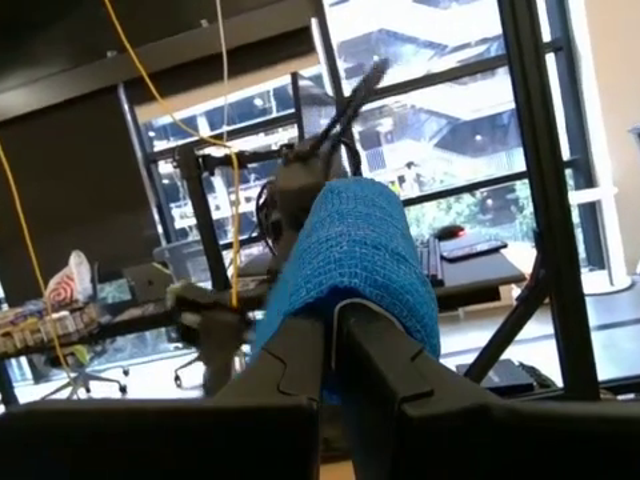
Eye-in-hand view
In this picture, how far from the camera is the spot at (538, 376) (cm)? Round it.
about 77 cm
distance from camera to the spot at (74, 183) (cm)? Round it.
about 328 cm
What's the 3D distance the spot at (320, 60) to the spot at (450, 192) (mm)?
about 1448 mm
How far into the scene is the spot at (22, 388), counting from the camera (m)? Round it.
about 3.38 m
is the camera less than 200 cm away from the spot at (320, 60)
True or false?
false
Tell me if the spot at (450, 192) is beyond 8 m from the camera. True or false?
false
